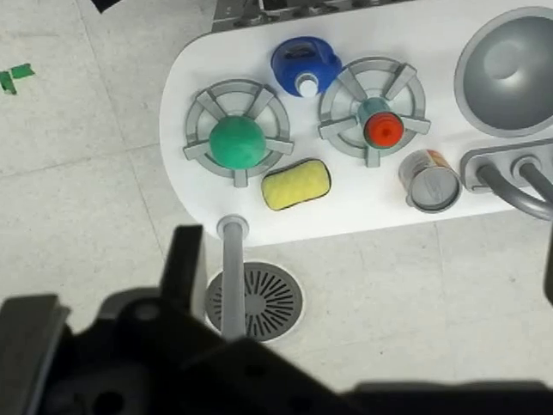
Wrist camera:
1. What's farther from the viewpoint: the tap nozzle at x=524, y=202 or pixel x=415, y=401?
The tap nozzle at x=524, y=202, it's more distant.
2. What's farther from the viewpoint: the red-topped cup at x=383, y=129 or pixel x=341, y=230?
Pixel x=341, y=230, it's more distant.
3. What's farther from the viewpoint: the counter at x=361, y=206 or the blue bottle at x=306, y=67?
The counter, it's more distant.
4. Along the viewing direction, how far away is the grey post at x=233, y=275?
I'd say 80.7 centimetres.
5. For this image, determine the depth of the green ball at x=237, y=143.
That's 77.1 centimetres.
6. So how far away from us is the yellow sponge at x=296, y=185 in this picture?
The camera is 82.5 centimetres from the yellow sponge at x=296, y=185.
